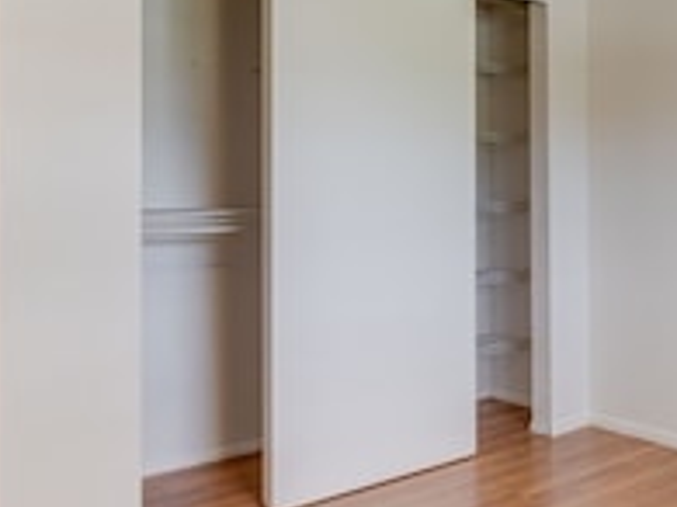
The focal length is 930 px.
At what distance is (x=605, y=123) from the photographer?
159 inches

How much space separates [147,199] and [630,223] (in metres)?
1.99

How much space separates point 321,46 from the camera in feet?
11.1

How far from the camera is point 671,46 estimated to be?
3.69 meters

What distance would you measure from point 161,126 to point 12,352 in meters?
1.29

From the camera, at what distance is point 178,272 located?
3987 mm

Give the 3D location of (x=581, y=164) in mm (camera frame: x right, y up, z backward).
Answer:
(1130, 408, -4130)

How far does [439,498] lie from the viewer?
3.46 m

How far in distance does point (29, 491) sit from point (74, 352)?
39 cm

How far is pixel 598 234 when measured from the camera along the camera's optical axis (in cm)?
413

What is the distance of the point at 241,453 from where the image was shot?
418cm

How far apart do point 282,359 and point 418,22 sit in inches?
53.7

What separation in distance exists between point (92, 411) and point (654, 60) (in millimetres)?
2513

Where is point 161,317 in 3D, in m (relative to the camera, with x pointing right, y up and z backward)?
(-0.63, -0.23, -3.95)

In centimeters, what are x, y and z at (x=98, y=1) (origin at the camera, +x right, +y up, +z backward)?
(-66, 75, -292)

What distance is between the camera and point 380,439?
12.0ft

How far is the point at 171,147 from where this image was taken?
3.94 m
